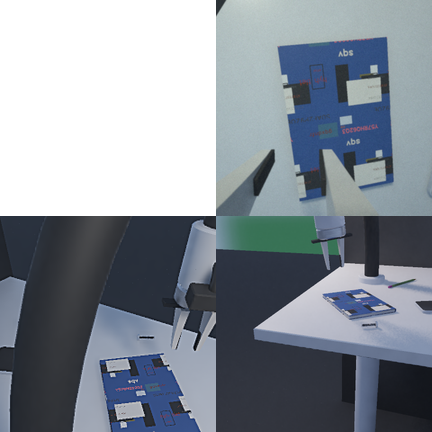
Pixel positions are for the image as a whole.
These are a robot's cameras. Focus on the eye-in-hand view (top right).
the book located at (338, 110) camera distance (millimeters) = 204
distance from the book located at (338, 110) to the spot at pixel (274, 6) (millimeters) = 139
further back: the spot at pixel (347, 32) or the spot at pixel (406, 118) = spot at pixel (406, 118)
